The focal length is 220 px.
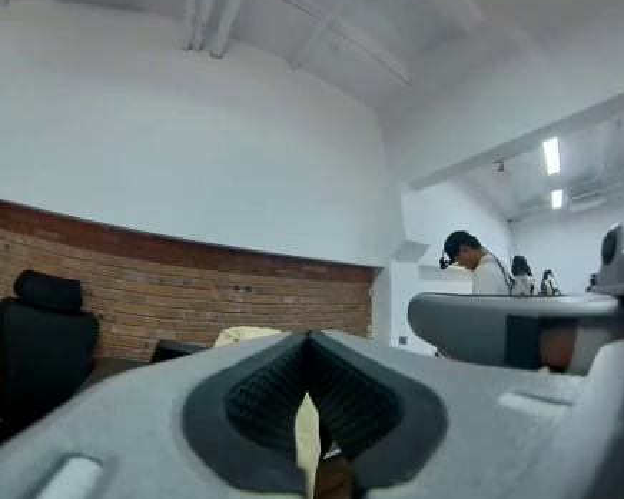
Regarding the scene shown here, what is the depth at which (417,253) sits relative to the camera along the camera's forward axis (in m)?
1.776

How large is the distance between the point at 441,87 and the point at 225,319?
2.458 m

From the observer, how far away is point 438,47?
136.7 centimetres

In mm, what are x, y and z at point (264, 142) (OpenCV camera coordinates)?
(-321, -716, 1316)

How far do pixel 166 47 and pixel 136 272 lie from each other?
1.553 metres

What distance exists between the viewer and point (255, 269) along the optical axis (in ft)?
4.349

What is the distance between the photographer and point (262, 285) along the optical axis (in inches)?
52.71

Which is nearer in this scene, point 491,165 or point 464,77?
point 464,77

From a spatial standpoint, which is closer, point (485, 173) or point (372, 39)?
point (372, 39)

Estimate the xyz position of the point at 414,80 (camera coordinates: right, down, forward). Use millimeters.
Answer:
(1022, -1640, 1642)

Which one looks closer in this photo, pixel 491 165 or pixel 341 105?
pixel 341 105

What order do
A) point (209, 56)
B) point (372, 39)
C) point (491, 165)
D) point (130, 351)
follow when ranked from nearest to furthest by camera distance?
point (130, 351), point (209, 56), point (372, 39), point (491, 165)

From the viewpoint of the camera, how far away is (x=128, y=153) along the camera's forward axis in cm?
88.0

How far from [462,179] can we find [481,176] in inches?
15.86

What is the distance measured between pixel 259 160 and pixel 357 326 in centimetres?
142.9

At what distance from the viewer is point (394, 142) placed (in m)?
1.869

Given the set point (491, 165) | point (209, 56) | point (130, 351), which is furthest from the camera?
point (491, 165)

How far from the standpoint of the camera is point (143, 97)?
91.2 cm

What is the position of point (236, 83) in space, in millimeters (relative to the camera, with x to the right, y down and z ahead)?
(-541, -1185, 1241)

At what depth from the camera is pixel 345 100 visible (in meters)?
1.817

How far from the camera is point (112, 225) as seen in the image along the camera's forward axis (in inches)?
33.00

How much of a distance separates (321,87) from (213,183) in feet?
4.597

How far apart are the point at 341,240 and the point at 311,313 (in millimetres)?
561
